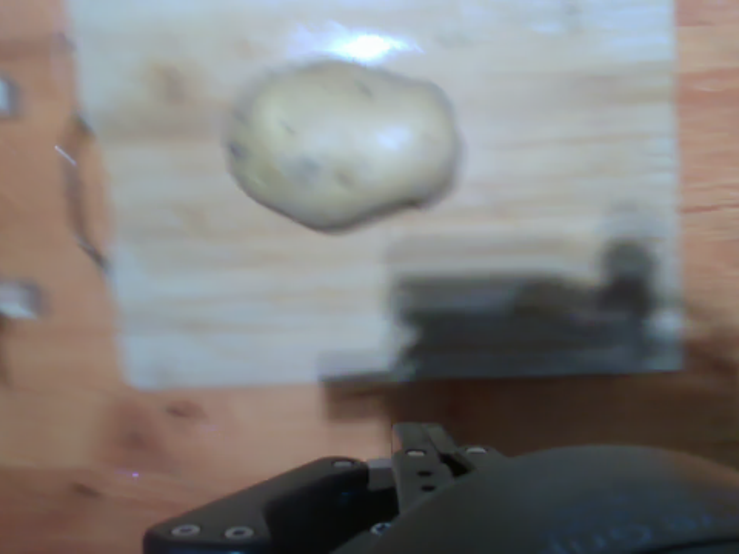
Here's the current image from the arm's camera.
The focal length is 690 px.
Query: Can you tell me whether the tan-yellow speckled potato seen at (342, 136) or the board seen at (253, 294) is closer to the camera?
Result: The tan-yellow speckled potato
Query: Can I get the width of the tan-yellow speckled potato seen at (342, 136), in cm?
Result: 11.6 centimeters
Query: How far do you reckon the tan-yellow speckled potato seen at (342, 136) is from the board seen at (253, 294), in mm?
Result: 126 millimeters
